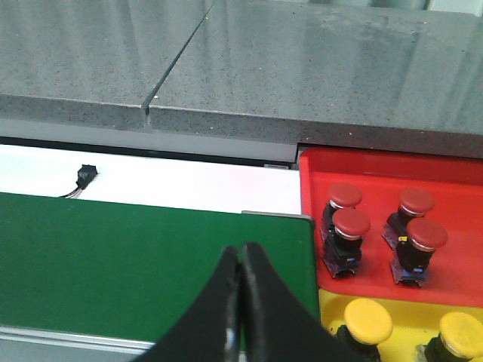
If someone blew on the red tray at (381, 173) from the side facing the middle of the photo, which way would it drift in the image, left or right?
right

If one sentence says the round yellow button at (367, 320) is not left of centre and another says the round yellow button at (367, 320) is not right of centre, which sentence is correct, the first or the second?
the first

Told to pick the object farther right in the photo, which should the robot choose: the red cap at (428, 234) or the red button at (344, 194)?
the red cap

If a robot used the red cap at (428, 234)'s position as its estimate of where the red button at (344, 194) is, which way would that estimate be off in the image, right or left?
right

